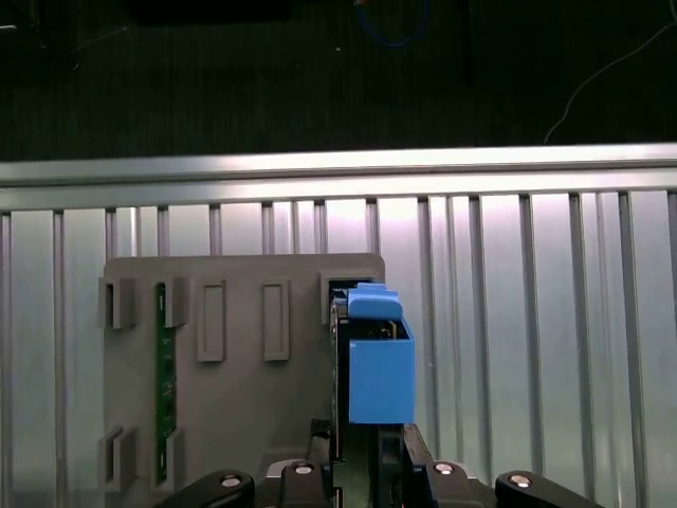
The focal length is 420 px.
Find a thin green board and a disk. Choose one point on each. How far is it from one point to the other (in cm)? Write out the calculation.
Thin green board: at (166, 372), depth: about 28.9 cm
Disk: at (376, 372), depth: about 11.9 cm
Offset across the image: about 13.8 cm
Depth offset = 28.9 - 11.9 = 17.0 cm
Straight-line distance = sqrt(offset across the image^2 + depth offset^2) = sqrt(13.8^2 + 17.0^2) = 21.9 cm
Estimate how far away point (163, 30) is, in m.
1.124
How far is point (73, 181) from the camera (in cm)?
31.5
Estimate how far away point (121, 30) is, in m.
1.121
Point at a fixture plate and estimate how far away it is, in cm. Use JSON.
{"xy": [244, 401], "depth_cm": 30.3}
